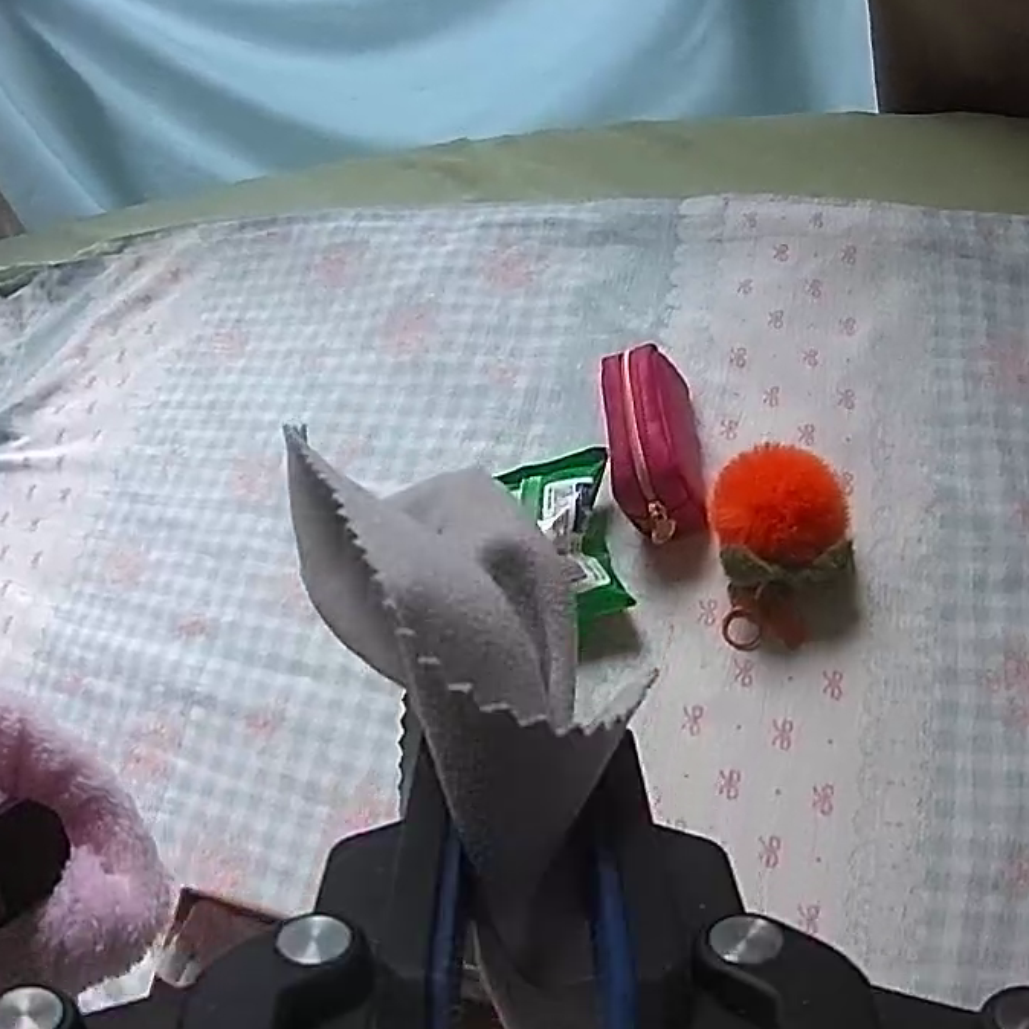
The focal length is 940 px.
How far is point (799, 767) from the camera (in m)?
0.45
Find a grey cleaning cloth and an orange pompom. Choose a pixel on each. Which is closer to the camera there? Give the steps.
Grey cleaning cloth: pixel (495, 648), depth: about 10.5 cm
Orange pompom: pixel (774, 495), depth: about 46.2 cm
Depths: 10.5 < 46.2
Answer: grey cleaning cloth
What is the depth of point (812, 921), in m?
0.40
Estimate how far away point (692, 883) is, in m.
0.08
